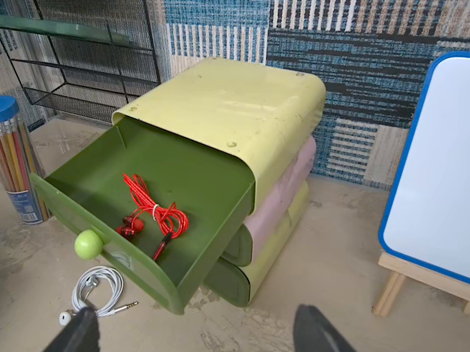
**In gripper-forward terms, how far away is the dark green plastic drawer @ (145, 276) from the tips? Use inches.**
4.2

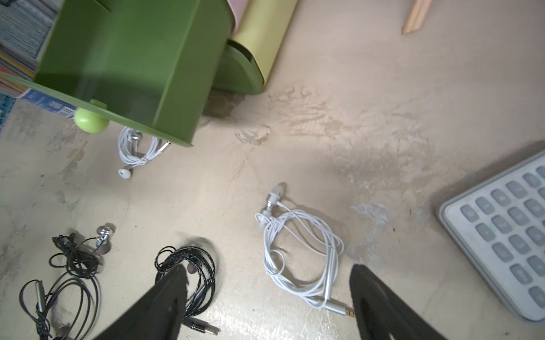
**In gripper-forward terms, how far away is the white coiled wired earphones @ (298, 253) from the tips? Use inches.**
2.9

